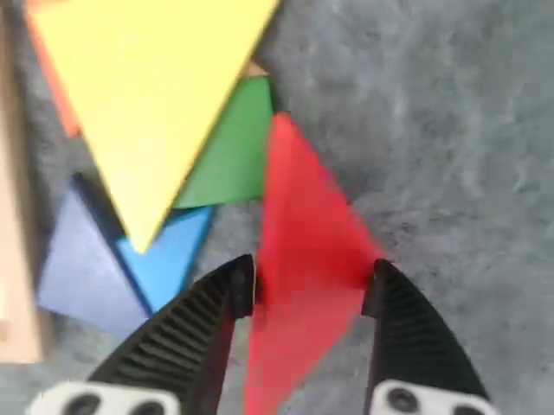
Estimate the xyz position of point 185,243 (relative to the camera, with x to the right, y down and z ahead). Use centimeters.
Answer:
(-2.8, 1.3, 12.9)

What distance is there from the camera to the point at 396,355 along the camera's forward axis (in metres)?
0.09

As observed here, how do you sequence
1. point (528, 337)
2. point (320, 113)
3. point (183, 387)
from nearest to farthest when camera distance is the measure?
point (183, 387), point (320, 113), point (528, 337)

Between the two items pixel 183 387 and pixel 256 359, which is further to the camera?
pixel 256 359

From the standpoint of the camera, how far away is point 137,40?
10.2 cm

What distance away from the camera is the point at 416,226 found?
0.443 feet

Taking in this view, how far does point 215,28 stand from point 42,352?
12.6 cm

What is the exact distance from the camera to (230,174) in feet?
0.40

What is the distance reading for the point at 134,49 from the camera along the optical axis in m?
0.10

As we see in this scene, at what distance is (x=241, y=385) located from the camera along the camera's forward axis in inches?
6.12

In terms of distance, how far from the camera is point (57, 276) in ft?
0.42

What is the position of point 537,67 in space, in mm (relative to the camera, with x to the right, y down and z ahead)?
(80, -41, 119)

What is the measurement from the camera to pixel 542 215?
0.438ft

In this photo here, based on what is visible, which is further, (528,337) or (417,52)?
(528,337)

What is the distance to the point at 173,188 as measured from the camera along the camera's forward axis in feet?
0.38

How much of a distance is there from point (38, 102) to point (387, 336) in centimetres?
12.1

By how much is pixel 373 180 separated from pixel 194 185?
58 millimetres

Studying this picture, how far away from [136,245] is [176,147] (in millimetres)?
34

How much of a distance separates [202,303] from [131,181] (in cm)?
4.1

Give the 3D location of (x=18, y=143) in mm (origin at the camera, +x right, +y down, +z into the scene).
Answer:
(-77, -18, 120)

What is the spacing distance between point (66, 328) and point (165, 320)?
0.251ft

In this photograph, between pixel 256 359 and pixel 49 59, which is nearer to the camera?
pixel 49 59

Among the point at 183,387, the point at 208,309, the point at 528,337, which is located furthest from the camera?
the point at 528,337
